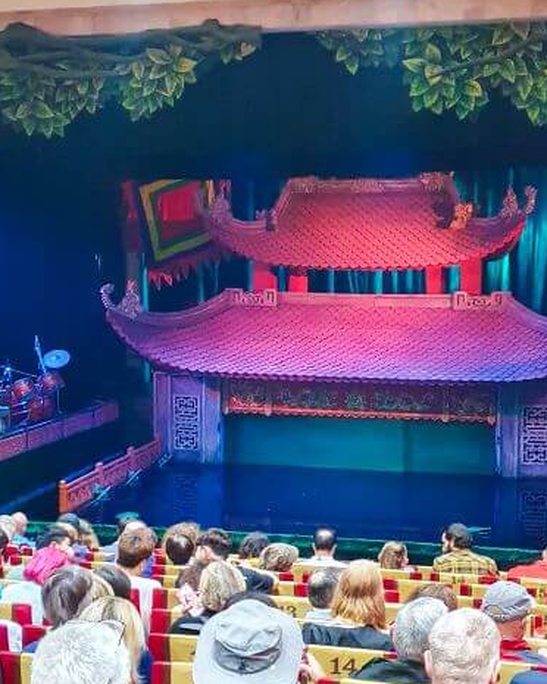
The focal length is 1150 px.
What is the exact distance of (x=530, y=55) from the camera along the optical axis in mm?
10738

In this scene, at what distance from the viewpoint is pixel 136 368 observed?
16803 mm

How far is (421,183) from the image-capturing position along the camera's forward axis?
589 inches

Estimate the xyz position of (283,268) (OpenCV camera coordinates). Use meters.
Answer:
(0.13, -1.00, 15.98)

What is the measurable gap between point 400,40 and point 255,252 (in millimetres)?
4978

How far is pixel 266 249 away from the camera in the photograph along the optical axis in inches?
607

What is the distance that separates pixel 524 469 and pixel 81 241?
22.4 ft

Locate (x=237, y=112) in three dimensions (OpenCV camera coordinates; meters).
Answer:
(-0.34, -2.19, 11.38)

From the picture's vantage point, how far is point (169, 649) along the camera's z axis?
13.1 ft

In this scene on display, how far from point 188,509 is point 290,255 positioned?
412 centimetres

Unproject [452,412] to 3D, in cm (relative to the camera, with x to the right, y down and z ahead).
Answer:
(231, 91, 1480)

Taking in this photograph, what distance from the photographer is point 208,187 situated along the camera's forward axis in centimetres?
1563

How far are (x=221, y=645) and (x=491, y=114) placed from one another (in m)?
9.00

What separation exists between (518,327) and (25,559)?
9082mm

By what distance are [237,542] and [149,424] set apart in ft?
21.0

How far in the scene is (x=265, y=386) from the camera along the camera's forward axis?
15462mm

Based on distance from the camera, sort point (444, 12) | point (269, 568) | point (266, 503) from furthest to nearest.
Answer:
point (266, 503) > point (444, 12) > point (269, 568)

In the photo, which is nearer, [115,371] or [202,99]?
[202,99]

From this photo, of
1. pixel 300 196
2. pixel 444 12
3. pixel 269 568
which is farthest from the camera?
pixel 300 196

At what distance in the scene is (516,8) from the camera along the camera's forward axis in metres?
10.7

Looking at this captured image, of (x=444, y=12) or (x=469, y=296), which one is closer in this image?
(x=444, y=12)

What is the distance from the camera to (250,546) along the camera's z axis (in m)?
7.33
